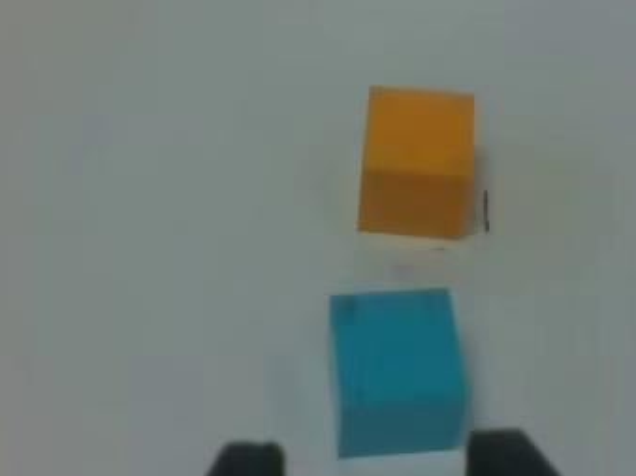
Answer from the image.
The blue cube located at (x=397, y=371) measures 4 cm across.
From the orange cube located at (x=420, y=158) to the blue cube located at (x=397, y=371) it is 8 cm.
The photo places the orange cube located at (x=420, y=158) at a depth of 41 cm.
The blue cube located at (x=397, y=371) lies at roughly 36 cm from the camera.
